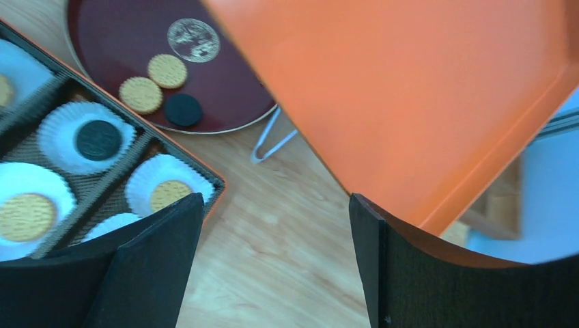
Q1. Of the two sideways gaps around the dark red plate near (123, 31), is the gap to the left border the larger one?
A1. no

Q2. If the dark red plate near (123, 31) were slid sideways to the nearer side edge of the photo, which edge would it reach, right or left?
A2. left

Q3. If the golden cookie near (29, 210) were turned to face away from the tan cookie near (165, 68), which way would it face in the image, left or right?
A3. left

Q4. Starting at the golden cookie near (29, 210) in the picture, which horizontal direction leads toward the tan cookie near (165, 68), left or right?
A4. right

